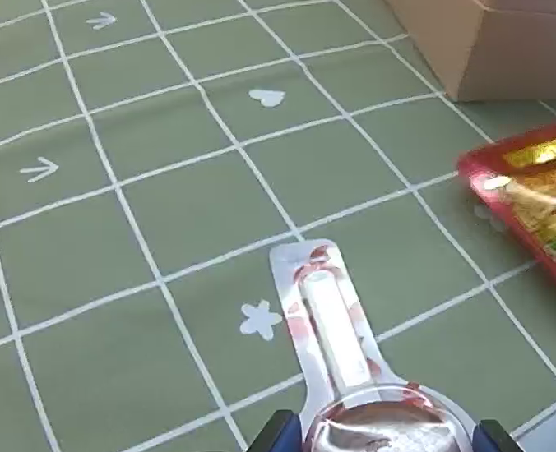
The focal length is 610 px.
Give me the range from the camera to the spot at (427, 193). Roughly is fine. Say it as you would aloud.
twenty-three centimetres
What's the distance from my viewpoint to the spot at (544, 440)? Roughly is fine. Say it as you would aloud.
seventeen centimetres
Let me know the depth of the spot at (479, 266). Roughly is fine. Say it as you would aloud.
twenty-one centimetres
Could you tell me how far apart the spot at (299, 48) and the spot at (427, 193) really are? Roughly is fine. Say it as you would aloud.
eleven centimetres
Please tell me the depth of the spot at (492, 308) as seen from the camera. Roughly is fine. Say it as you would aloud.
twenty centimetres
